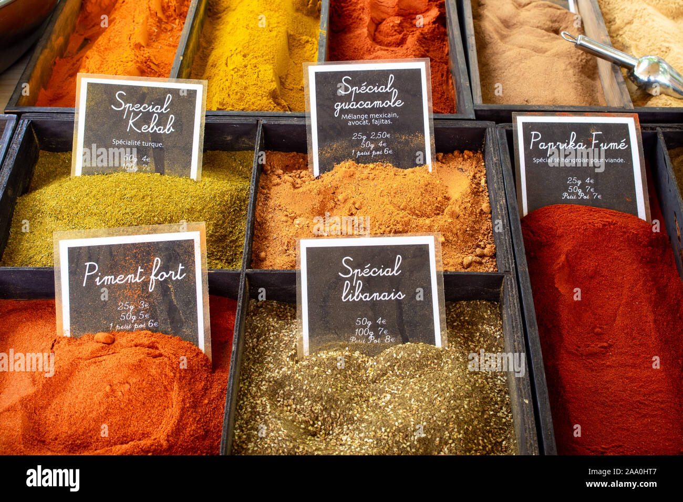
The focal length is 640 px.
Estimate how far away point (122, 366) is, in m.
0.48
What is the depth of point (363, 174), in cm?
57.5
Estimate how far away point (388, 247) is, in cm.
51.6
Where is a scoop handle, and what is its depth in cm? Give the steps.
Pixel: (601, 50)
Endpoints: (560, 33), (635, 64)
Size in the image = sqrt((635 - 560)^2 + (64 - 33)^2) = 81 px
Actual size ≈ 8.4 cm
Depth = focal length * actual size / size in the image = 640 * 8.4 / 81 = 66.4 cm
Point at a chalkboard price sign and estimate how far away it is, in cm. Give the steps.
Pixel: (134, 281)
Endpoints: (54, 276), (207, 288)
Size in the image = sqrt((207 - 54)^2 + (288 - 276)^2) = 153 px
Actual size ≈ 12.2 cm
Depth = focal length * actual size / size in the image = 640 * 12.2 / 153 = 51.0 cm
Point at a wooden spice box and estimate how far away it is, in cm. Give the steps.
Pixel: (453, 279)
Endpoints: (248, 225), (518, 299)
Size in the image = sqrt((518 - 248)^2 + (299 - 225)^2) = 280 px
Actual size ≈ 22.6 cm
Depth = focal length * actual size / size in the image = 640 * 22.6 / 280 = 51.7 cm
